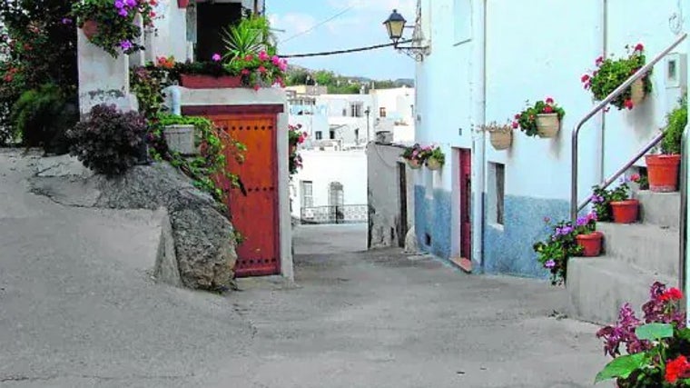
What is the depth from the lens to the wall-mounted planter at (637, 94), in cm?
926.6
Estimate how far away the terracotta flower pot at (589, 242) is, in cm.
817.2
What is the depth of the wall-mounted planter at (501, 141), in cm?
1353.1
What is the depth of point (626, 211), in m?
8.195
